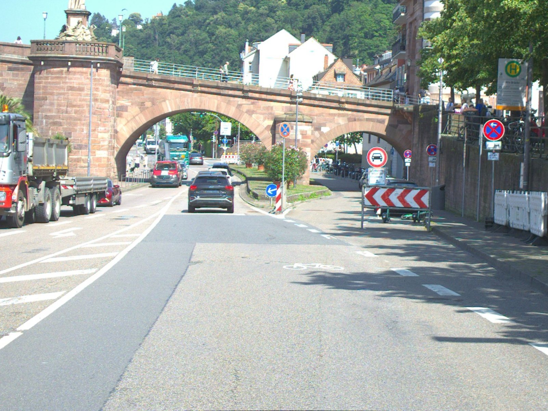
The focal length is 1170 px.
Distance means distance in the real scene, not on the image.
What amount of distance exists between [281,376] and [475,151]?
34.7 metres

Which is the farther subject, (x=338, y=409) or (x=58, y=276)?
(x=58, y=276)

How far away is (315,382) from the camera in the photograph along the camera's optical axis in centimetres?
836

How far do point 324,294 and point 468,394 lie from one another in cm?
644

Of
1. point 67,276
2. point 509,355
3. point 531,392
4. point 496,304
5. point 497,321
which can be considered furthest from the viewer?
point 67,276

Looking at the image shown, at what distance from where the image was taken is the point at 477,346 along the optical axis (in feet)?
33.3

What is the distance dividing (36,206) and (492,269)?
16959mm

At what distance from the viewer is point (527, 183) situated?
31013 mm

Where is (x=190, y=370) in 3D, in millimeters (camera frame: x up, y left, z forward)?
(-1247, 630, 8927)

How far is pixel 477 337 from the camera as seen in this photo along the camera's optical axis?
10658 mm

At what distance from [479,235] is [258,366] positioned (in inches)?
684

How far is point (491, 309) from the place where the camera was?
42.3 feet

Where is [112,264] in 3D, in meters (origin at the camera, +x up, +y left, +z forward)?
(-0.91, 2.49, 18.19)

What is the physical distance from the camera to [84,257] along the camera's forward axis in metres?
19.8

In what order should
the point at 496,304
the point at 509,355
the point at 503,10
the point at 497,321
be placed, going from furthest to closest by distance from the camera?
the point at 503,10, the point at 496,304, the point at 497,321, the point at 509,355

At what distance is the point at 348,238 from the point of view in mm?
26595

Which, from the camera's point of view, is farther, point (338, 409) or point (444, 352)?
point (444, 352)

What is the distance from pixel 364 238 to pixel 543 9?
636 cm

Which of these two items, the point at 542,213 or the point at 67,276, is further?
the point at 542,213

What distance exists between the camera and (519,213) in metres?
29.8

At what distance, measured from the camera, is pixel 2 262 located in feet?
60.5

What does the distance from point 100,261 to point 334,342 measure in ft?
30.0

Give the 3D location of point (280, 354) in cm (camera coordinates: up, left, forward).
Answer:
(-123, -6, 975)
